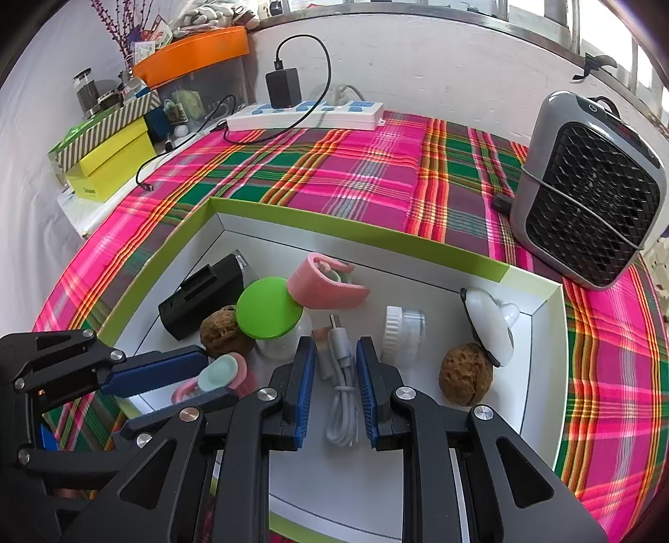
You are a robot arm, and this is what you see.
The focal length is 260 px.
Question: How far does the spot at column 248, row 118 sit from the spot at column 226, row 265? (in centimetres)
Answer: Roughly 32.7 cm in a straight line.

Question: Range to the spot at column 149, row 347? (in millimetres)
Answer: Around 136 mm.

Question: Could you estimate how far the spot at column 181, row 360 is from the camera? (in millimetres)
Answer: Maybe 104 mm.

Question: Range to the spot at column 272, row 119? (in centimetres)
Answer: About 33.0 cm.

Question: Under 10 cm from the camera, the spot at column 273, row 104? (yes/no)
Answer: no

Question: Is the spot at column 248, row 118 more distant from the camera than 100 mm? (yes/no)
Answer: yes

